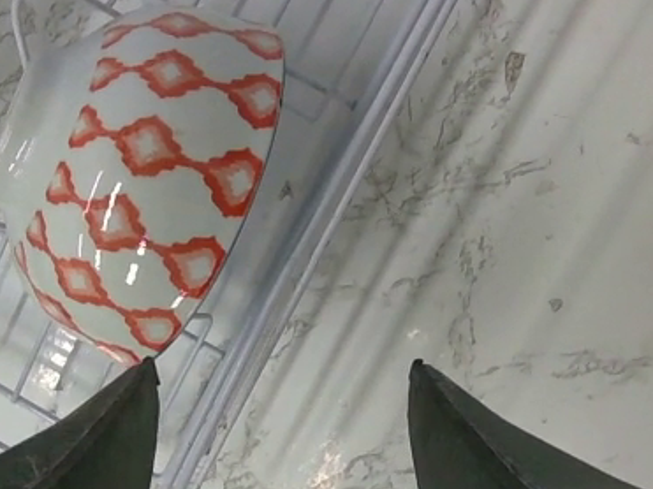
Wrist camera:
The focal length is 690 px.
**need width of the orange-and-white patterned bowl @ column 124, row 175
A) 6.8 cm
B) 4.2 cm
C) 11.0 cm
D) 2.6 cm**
A)

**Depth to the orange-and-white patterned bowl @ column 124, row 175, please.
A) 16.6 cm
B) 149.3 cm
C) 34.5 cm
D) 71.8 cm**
A)

